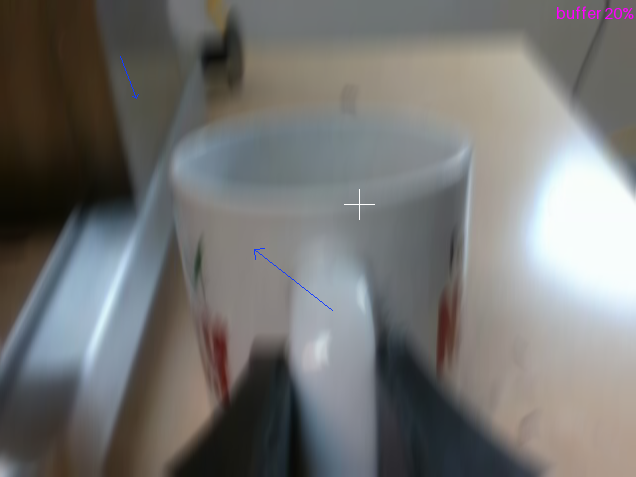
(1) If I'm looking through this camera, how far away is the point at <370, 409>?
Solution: About 103 millimetres
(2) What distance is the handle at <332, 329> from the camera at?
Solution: About 108 millimetres
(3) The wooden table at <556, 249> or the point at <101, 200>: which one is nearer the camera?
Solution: The point at <101, 200>
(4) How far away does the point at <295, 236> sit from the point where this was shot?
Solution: About 131 millimetres
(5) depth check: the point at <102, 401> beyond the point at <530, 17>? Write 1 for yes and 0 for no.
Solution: 0
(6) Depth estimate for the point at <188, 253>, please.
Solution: About 157 millimetres
